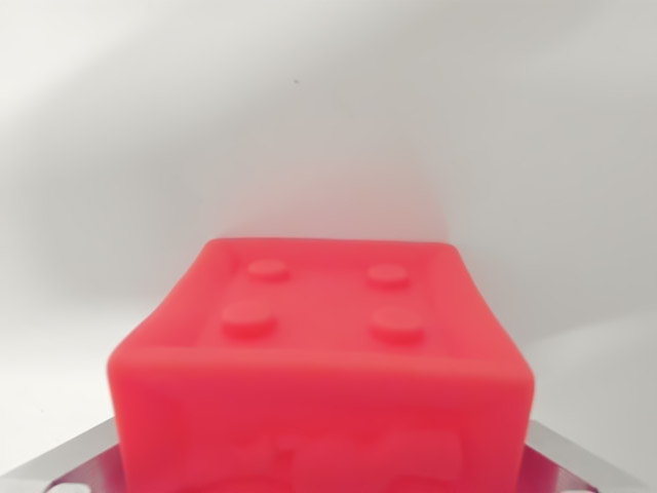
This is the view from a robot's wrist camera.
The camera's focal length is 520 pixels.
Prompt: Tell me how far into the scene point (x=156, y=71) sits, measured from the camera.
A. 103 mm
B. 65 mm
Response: A

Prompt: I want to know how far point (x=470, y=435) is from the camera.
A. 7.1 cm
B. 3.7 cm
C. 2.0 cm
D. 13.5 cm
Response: A

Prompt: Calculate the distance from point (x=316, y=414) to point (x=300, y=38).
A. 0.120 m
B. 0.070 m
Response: B

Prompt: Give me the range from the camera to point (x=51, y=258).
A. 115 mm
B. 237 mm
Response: A

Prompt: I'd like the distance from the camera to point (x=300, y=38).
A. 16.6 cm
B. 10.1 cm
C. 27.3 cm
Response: B

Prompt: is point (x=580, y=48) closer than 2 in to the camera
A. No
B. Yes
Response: A

